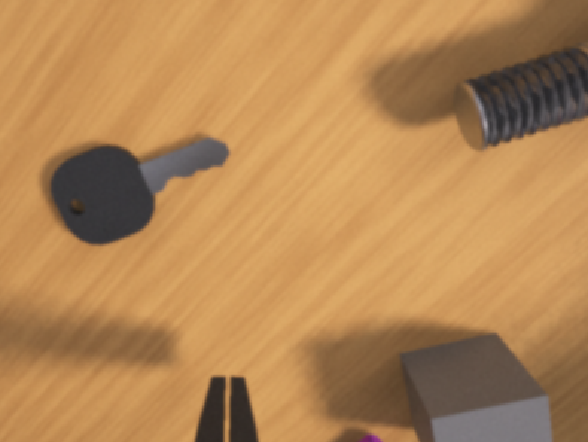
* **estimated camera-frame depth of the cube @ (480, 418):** 5.2 inches
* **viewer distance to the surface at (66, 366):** 5.9 inches
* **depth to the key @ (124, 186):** 5.1 inches
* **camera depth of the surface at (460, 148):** 5.4 inches
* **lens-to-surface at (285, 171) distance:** 5.3 inches
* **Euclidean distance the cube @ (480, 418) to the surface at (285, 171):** 2.9 inches
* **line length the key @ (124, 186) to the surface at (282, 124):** 1.6 inches
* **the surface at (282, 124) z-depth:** 5.2 inches
